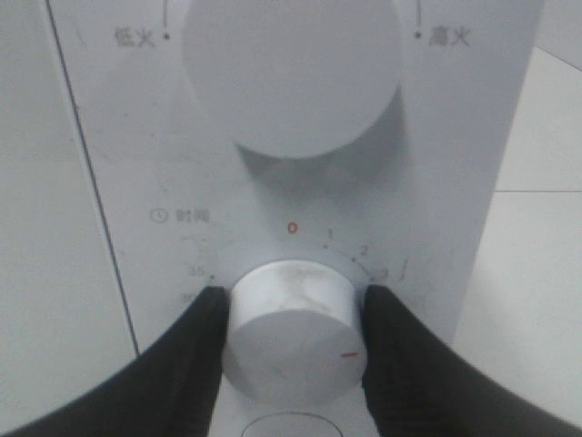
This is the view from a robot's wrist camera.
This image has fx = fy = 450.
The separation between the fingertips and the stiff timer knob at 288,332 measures 14 mm.
